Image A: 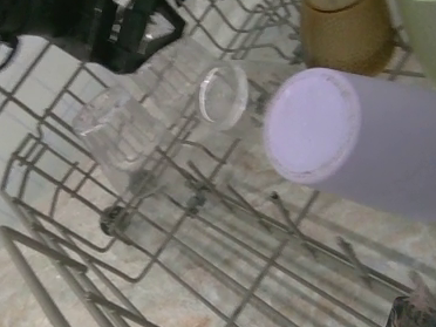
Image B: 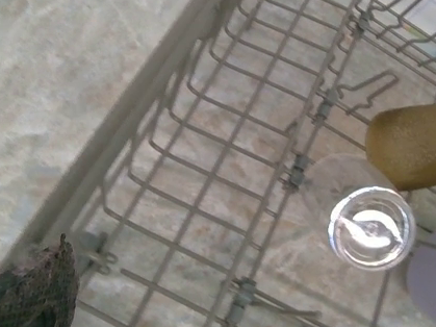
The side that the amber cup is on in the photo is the right.
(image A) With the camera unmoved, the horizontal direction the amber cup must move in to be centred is left.
